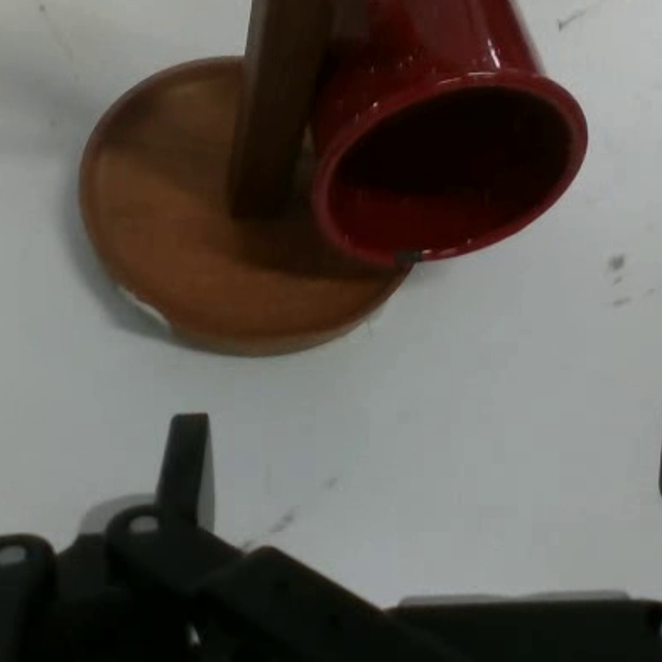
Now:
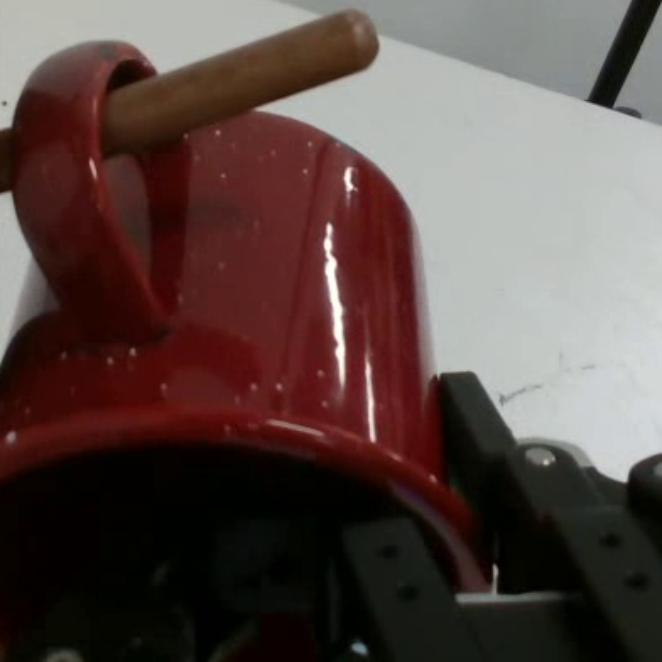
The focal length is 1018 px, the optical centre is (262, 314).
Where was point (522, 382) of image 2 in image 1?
[574, 14]
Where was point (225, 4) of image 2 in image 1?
out of view
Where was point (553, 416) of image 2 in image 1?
[595, 37]
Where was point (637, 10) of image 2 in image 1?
out of view
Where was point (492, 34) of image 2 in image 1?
out of view
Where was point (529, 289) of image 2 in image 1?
out of view
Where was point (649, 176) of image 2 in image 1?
out of view
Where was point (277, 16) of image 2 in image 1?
out of view
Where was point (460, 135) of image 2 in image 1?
out of view
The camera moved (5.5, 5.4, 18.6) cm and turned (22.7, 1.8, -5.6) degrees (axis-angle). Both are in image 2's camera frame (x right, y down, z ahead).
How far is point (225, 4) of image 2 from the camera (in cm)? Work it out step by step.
In image 1: out of view, so can't triangulate
Depth by eye: about 57.2 cm
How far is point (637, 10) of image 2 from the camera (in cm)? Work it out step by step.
In image 1: out of view, so can't triangulate
Depth by eye: about 67.7 cm
